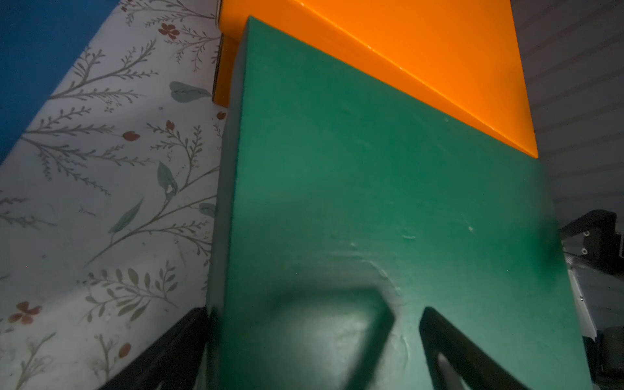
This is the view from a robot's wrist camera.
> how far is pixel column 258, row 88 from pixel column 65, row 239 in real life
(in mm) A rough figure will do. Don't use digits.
one hundred fifty-seven millimetres
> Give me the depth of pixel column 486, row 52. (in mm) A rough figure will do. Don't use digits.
two hundred eighteen millimetres
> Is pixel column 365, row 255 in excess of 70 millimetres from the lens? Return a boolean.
true
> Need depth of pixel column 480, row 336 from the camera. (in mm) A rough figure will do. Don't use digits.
one hundred twenty-eight millimetres
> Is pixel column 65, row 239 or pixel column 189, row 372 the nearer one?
pixel column 189, row 372
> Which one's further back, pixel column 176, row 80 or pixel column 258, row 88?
pixel column 176, row 80
